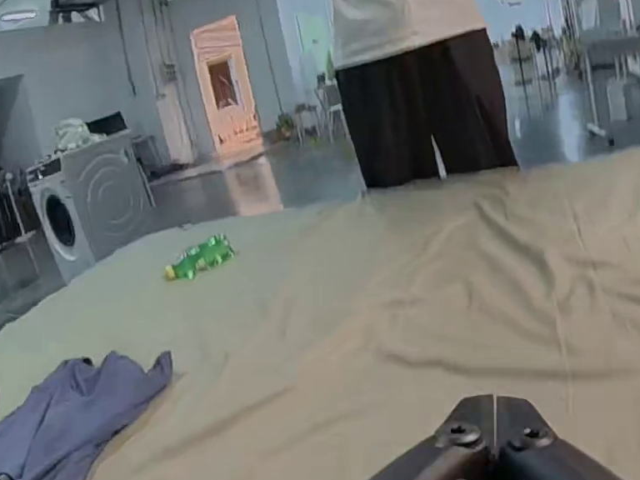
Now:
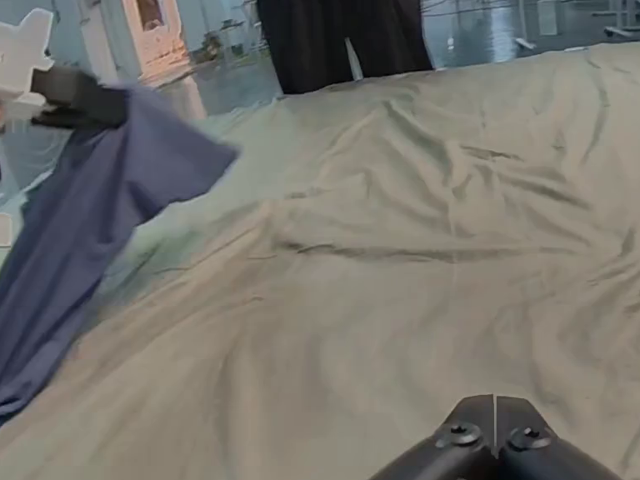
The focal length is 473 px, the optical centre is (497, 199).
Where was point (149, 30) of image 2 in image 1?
[223, 108]
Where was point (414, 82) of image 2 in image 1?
[501, 181]
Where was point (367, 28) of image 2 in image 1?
[451, 127]
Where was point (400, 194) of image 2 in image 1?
[504, 307]
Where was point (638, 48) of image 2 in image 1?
out of view
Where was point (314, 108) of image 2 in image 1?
[401, 207]
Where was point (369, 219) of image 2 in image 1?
[475, 334]
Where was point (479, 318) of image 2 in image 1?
[600, 443]
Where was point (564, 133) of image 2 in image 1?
out of view
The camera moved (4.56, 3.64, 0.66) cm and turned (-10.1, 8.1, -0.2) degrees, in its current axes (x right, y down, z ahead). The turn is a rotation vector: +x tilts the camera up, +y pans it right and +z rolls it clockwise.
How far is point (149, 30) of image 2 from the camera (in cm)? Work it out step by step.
Same point in image 1: (223, 108)
Lens distortion: too large to triangulate
Estimated depth: about 583.6 cm
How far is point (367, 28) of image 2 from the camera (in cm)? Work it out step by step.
Same point in image 1: (451, 127)
Lens distortion: too large to triangulate
Estimated depth: about 104.6 cm
